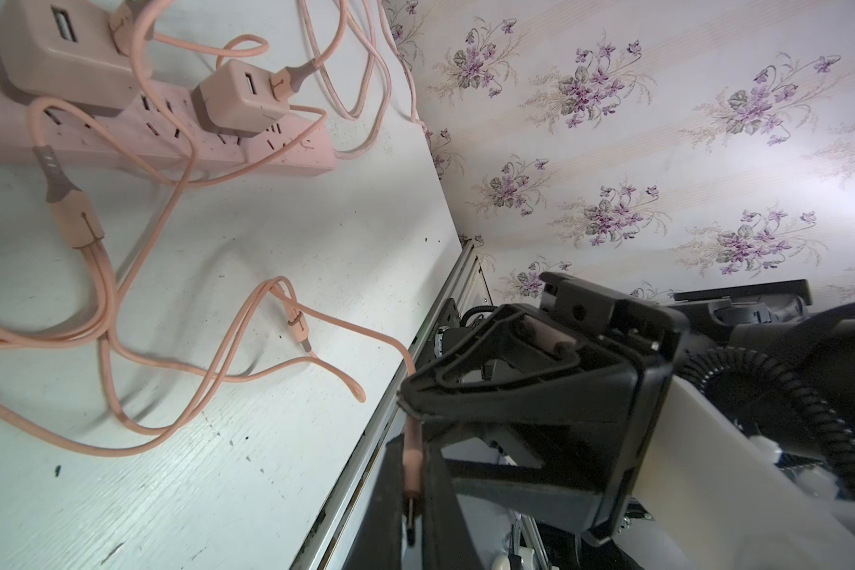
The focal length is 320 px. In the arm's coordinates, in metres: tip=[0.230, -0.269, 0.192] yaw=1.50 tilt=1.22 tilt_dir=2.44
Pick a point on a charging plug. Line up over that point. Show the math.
Charging plug: at (411, 466)
Going straight down, the gripper lands at: (141, 442)
Offset right in the picture ≈ -0.012 m (measured in the arm's xy plane; from this camera angle, the point appears right of the landing spot)
Offset up in the picture ≈ -0.001 m
Picture right, in the arm's axes = (cos(yaw), sin(yaw)) = (cos(1.50), sin(1.50)) = (0.071, 0.997)
Picture up, in the arm's axes = (-sin(yaw), cos(yaw)) = (-0.997, 0.071)
Move = offset right × picture right + offset up × picture up = -0.012 × (0.071, 0.997) + (-0.001) × (-0.997, 0.071) = (0.000, -0.012) m
Target = tip + move = (0.230, -0.269) + (0.000, -0.012) = (0.230, -0.281) m
Length of the move = √(0.000² + (-0.012)²) = 0.012 m
Already lined up (within 0.02 m)? 0.012 < 0.02, so yes
